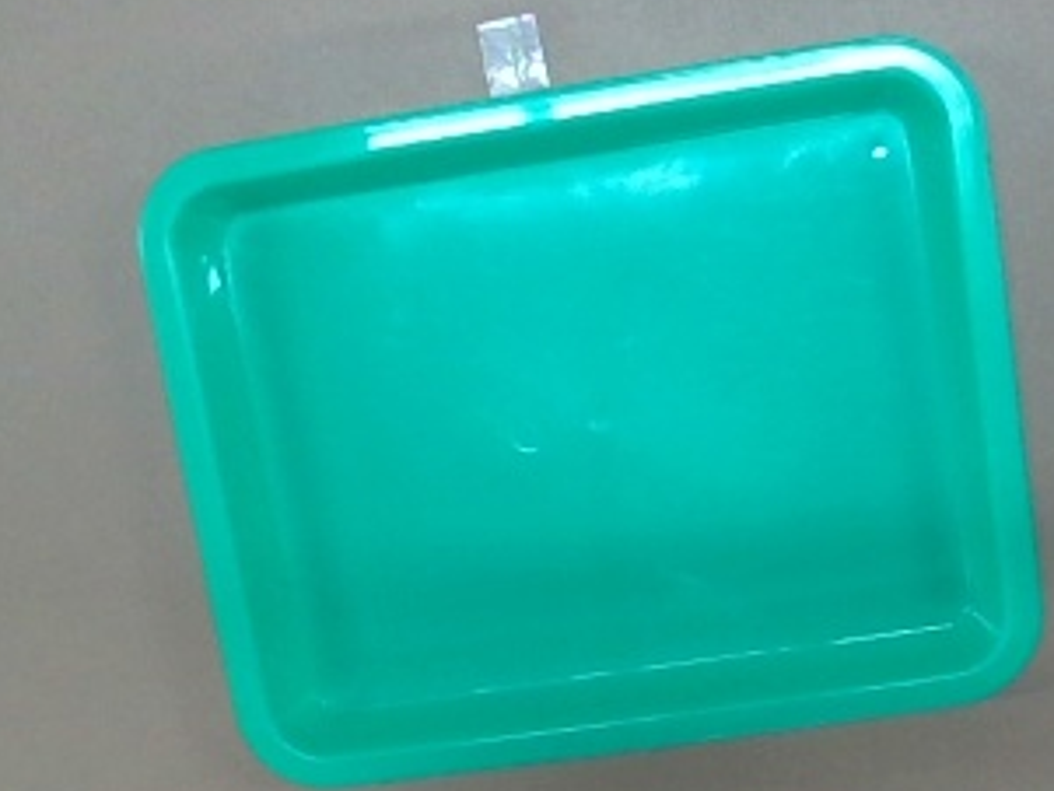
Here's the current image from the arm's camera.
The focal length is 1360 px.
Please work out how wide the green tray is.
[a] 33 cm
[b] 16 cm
[a]
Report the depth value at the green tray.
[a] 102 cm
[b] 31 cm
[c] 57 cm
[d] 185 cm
[c]
